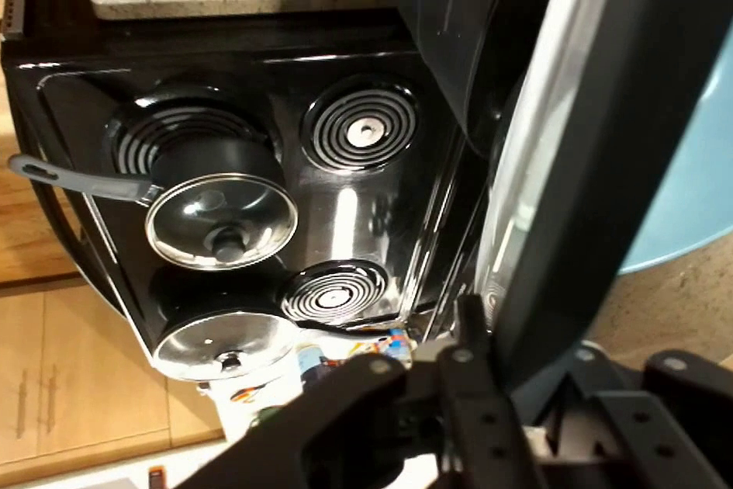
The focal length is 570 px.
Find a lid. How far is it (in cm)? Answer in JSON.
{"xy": [223, 218], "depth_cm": 73.3}
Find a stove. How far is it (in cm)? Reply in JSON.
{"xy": [309, 84], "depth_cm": 72.4}
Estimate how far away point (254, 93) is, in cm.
71.1
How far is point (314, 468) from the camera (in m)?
0.099
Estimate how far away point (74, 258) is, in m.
0.868
